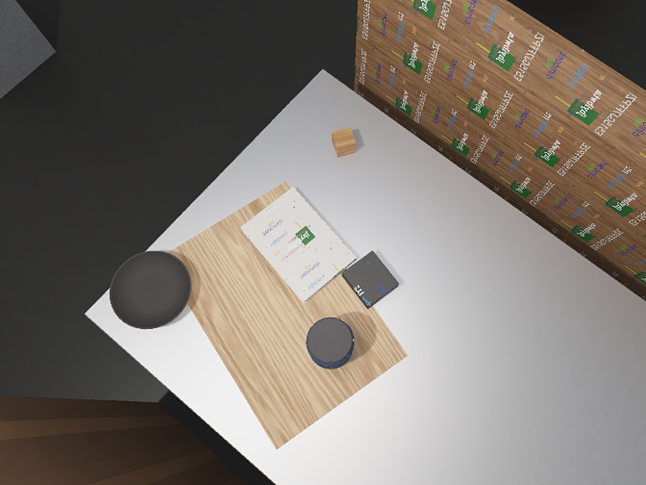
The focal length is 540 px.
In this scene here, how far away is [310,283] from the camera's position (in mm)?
1022

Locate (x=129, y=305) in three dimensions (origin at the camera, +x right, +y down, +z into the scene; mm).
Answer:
(-358, 117, 1031)

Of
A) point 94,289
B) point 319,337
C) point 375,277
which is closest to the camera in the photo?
point 319,337

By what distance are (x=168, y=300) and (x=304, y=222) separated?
0.293 m

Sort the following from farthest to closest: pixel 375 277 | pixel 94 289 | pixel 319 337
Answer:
pixel 94 289 > pixel 375 277 > pixel 319 337

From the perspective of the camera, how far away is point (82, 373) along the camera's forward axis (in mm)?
1879

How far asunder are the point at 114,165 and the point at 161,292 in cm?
123.1

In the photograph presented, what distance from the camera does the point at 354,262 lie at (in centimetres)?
105.1

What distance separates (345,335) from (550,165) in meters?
0.582

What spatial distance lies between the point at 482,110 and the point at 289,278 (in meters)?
0.541

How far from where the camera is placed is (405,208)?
1.081 meters

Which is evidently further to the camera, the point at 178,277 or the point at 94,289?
the point at 94,289

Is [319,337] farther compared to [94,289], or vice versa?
[94,289]

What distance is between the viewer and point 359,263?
1.020 m

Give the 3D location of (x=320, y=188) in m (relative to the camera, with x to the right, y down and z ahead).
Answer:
(-0.004, -0.110, 1.099)

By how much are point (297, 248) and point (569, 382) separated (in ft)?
1.858

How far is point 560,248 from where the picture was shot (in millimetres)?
1046

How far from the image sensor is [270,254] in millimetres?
1042

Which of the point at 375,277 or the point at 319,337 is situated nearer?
the point at 319,337

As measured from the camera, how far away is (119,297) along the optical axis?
1028mm

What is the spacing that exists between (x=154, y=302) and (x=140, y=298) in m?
0.027

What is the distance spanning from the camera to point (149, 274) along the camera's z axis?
3.451ft

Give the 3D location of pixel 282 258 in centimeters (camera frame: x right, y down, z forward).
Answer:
(-7.7, 3.0, 103.9)
